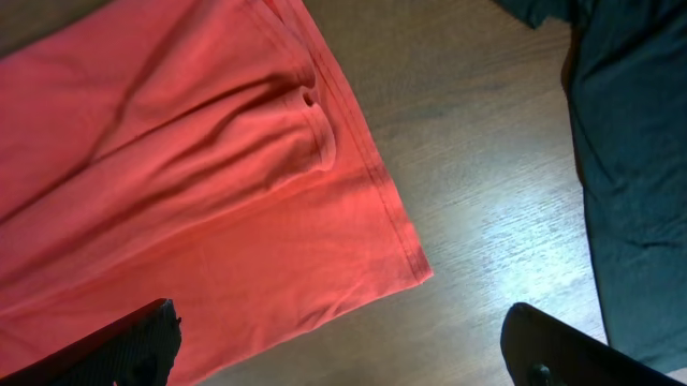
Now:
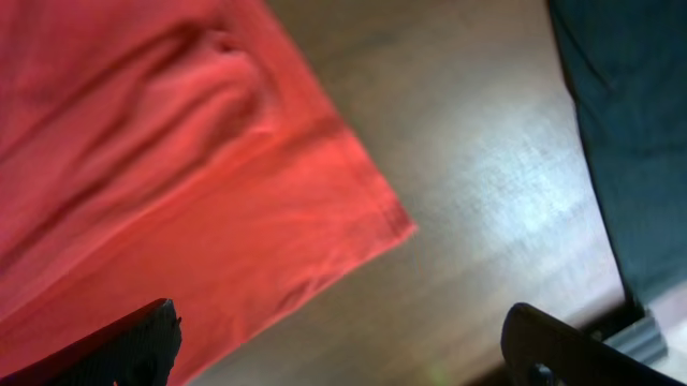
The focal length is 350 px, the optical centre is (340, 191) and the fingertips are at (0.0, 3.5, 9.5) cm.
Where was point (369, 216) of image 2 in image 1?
[394, 257]
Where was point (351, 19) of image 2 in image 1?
[410, 93]
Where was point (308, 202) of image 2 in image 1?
[345, 235]
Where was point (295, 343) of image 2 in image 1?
[306, 361]
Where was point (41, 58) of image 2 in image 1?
[160, 84]
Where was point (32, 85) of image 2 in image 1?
[148, 103]
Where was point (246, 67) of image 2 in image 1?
[319, 116]
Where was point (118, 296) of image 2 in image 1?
[164, 288]
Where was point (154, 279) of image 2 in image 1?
[197, 278]
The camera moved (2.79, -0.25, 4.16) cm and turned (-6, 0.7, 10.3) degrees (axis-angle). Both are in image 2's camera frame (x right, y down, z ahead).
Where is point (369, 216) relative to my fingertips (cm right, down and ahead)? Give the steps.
In image 1: (394, 257)
Lens distortion: small
Corrected for the turn = (394, 257) rotated by (6, -0.7, -10.3) degrees = (397, 210)
Parallax in x = 397 - 369 = 28 px
Pixels from centre = 397 - 340 = 57 px
Depth = (focal length * move right - pixels from centre * move ahead) / parallax = (350 * 2.79 - 57 * 4.16) / 28 = (976.5 - 237.12) / 28 = 739.38 / 28 = 26.4 cm
Right of the camera = (x - centre x) * depth / focal length = (369 - 340) * 26.4 / 350 = 2.2 cm
Down from the camera = (y - centre y) * depth / focal length = (216 - 191) * 26.4 / 350 = 1.9 cm
From the fingertips = (right, down, depth) - fingertips = (2.2, 1.9, 26.4) - (0.0, 3.5, 9.5) = (2.2, -1.6, 16.9) cm
Between the fingers? no
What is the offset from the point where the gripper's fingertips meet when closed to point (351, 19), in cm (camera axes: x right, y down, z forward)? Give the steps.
In image 1: (410, 93)
Lens distortion: small
Corrected for the turn = (410, 93) rotated by (6, -0.7, -10.3) degrees = (385, 41)
Parallax in x = 385 - 351 = 34 px
Pixels from centre = 385 - 340 = 45 px
Depth = (focal length * move right - pixels from centre * move ahead) / parallax = (350 * 2.79 - 45 * 4.16) / 34 = (976.5 - 187.2) / 34 = 789.3 / 34 = 23.2 cm
Right of the camera = (x - centre x) * depth / focal length = (351 - 340) * 23.2 / 350 = 0.7 cm
Down from the camera = (y - centre y) * depth / focal length = (19 - 191) * 23.2 / 350 = -11.4 cm
From the fingertips = (right, down, depth) - fingertips = (0.7, -11.4, 23.2) - (0.0, 3.5, 9.5) = (0.7, -14.9, 13.7) cm
Between the fingers? no
